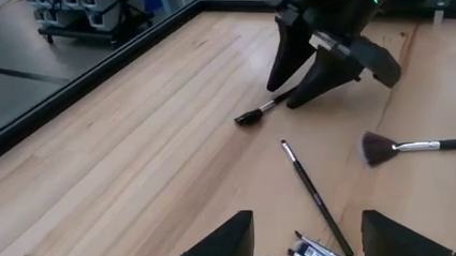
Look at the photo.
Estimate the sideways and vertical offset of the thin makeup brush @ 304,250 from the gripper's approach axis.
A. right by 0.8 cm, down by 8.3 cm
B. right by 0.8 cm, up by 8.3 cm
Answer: A
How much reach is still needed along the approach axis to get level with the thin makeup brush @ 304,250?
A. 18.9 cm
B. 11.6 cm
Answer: B
